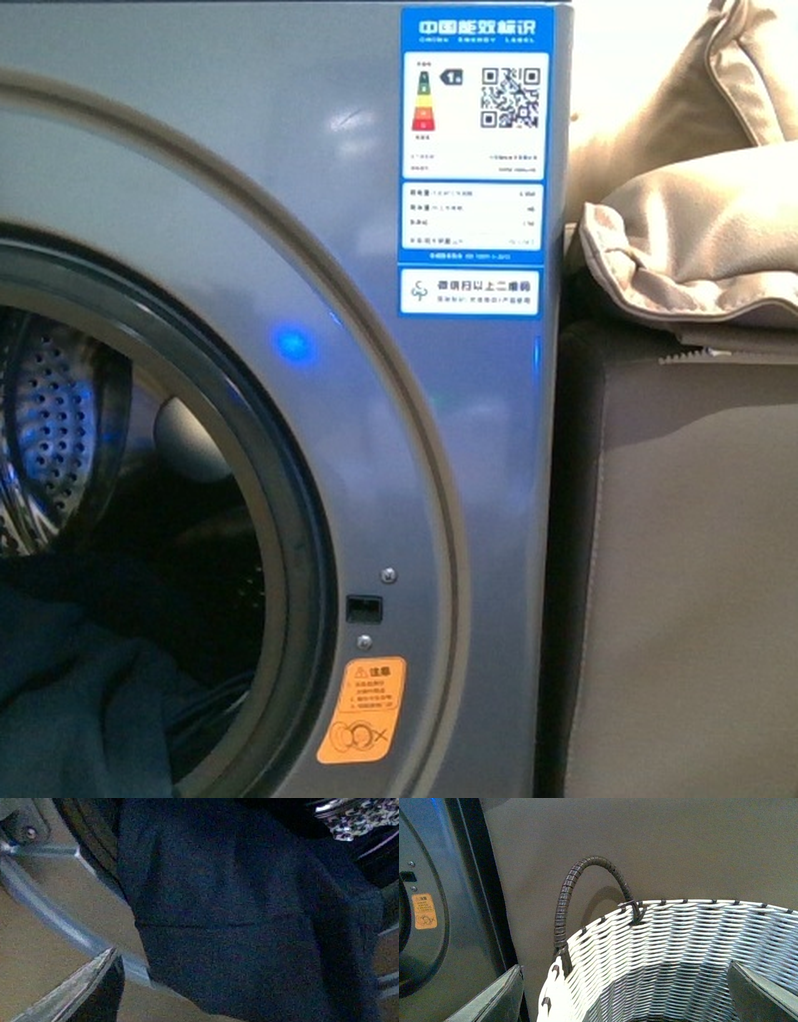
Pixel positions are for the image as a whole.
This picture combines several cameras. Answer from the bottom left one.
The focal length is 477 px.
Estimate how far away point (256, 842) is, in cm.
45.2
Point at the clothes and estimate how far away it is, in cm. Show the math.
Position in the image: (246, 909)
Opposite edges: (119, 850), (377, 980)
Size in the image = sqrt((377 - 119)^2 + (980 - 850)^2) = 289 px
Physical size ≈ 26.3 cm
Distance from the camera = focal length * physical size / size in the image = 477 * 26.3 / 289 = 43.4 cm
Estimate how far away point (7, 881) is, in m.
0.424
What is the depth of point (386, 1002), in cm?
50.6
